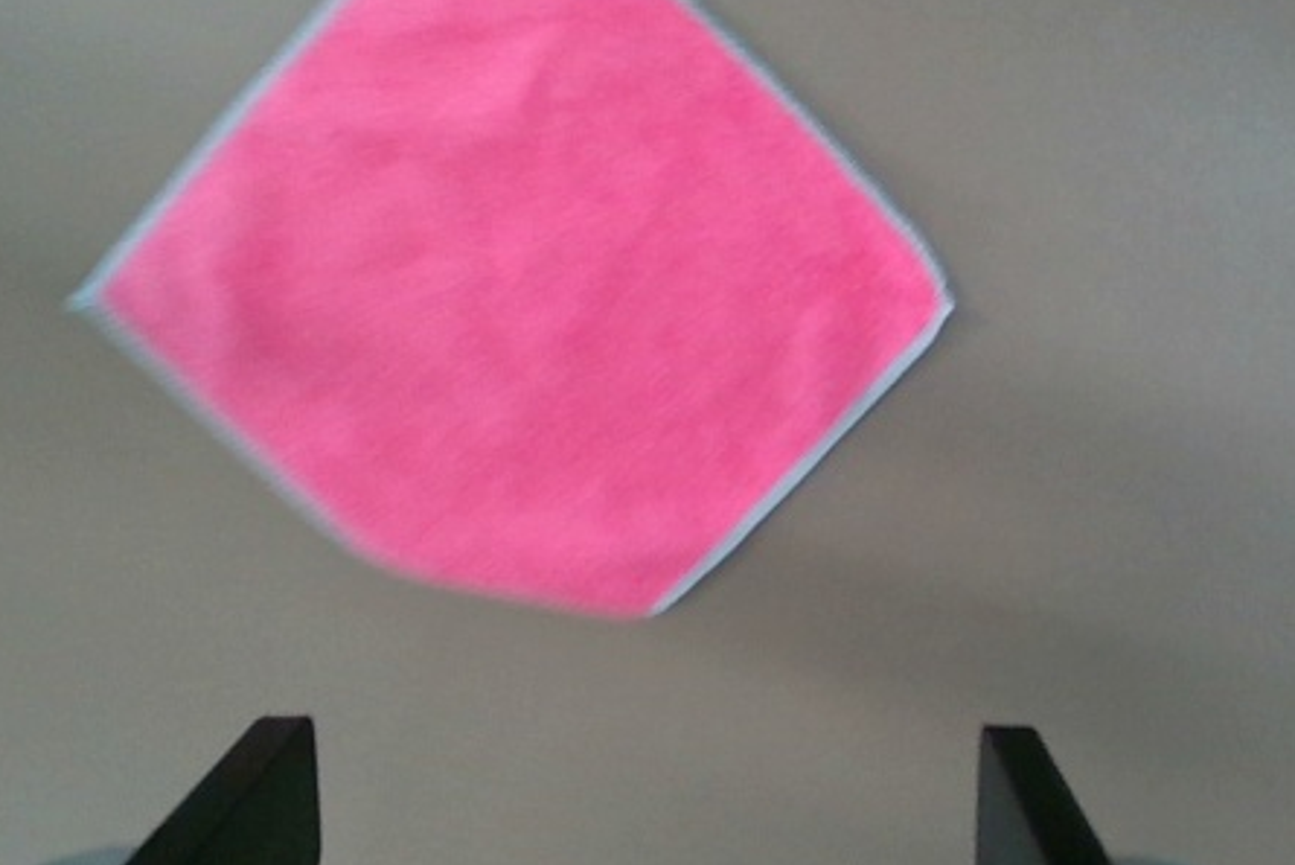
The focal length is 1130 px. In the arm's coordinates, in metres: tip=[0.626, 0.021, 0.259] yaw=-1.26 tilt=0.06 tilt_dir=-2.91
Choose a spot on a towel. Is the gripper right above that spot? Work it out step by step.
Towel: pixel (522, 278)
Spot straight below the gripper: (699, 372)
Gap right in the image: about -0.064 m
Gap up in the image: about 0.036 m
Image right, in the arm's axes = (cos(yaw), sin(yaw)) = (cos(-1.26), sin(-1.26)) = (0.306, -0.952)
Image up, in the arm's axes = (-sin(yaw), cos(yaw)) = (0.952, 0.306)
Move = gap right * image right + gap up * image up = -0.064 * (0.306, -0.952) + 0.036 * (0.952, 0.306) = (0.015, 0.072) m
Target = tip + move = (0.626, 0.021) + (0.015, 0.072) = (0.641, 0.093) m
Distance to move = sqrt(0.015^2 + 0.072^2) = 0.074 m
Lined up (within 0.02 m)? 0.074 >= 0.02, so no
